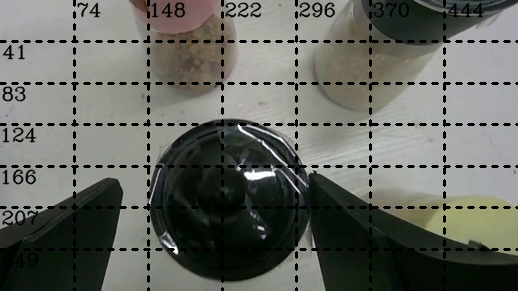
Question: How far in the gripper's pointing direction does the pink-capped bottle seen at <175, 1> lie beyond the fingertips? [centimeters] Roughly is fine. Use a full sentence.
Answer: The forward offset of the pink-capped bottle seen at <175, 1> from the gripper's fingertips along the gripper's axis is 7 centimeters.

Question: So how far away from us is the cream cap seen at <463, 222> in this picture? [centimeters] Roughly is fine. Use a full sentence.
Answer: In camera coordinates, the cream cap seen at <463, 222> has a depth of 13 centimeters.

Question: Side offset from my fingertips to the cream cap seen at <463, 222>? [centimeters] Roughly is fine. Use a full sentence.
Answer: The TCP must translate sideways to align with the cream cap seen at <463, 222>, by 9 centimeters right.

